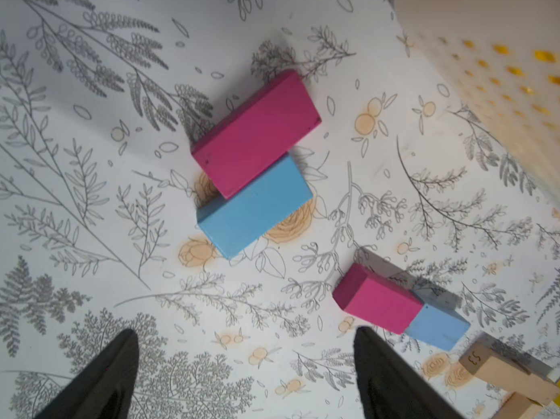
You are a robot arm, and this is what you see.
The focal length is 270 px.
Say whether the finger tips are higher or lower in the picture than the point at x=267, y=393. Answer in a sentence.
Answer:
The finger tips are higher in the picture.
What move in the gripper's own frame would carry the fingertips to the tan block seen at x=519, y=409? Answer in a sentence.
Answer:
Go 295 millimeters to the right, 243 millimeters down and 94 millimeters forward.
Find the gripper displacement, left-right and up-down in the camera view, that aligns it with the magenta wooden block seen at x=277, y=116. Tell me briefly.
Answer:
Slide 16 millimeters to the right and 58 millimeters up.
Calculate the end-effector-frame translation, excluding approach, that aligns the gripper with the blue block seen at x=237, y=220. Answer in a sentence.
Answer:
Move 3 millimeters to the left and 9 millimeters up to align with the blue block seen at x=237, y=220.
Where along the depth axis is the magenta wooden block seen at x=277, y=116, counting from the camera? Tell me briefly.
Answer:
It's roughly 128 millimeters from the lens.
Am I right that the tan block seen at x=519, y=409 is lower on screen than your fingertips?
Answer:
Yes.
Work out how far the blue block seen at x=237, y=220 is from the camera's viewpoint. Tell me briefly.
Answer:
Roughly 141 millimeters.
